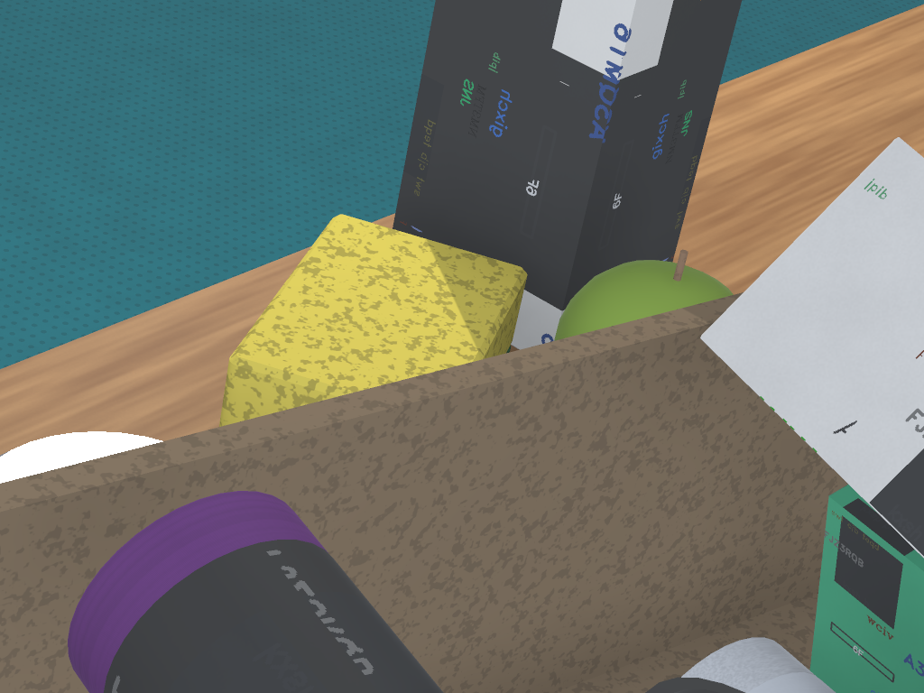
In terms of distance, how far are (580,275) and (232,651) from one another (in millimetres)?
371

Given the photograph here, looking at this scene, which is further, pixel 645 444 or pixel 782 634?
pixel 782 634

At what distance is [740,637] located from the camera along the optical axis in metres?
0.663

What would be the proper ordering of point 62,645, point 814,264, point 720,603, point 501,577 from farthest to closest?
point 720,603
point 501,577
point 814,264
point 62,645

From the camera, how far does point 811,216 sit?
3.002 feet

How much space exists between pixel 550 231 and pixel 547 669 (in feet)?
0.621

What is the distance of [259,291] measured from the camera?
0.787 meters

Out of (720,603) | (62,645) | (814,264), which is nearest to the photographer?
(62,645)

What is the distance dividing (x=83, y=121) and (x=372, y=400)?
84.11 inches

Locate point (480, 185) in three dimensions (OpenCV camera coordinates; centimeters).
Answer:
(0.6, -5.5, 77.1)

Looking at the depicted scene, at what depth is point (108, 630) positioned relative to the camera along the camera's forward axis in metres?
0.427

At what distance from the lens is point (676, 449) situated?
1.969 ft

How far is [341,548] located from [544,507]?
0.216ft

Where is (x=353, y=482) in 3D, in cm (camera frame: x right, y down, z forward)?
(-2.5, 3.2, 52.4)

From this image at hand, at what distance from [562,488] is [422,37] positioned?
243.7 centimetres

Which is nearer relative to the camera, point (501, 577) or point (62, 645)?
point (62, 645)

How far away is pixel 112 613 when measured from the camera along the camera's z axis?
0.427 meters

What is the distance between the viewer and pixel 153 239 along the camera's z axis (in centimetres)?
239.9

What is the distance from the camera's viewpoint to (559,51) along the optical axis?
0.732 metres

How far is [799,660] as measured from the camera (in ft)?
2.163

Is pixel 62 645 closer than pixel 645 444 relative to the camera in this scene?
Yes

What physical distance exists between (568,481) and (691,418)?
4.2cm

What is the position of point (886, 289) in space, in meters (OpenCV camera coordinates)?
(0.097, -0.013, 0.515)
